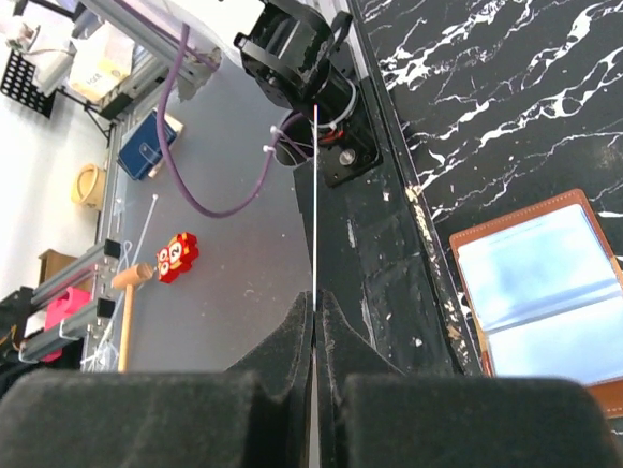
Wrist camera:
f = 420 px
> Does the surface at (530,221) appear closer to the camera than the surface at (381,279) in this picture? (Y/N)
Y
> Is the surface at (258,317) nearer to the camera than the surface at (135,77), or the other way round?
The surface at (258,317) sits closer.
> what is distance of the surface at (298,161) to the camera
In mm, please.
I'd say 518 mm.
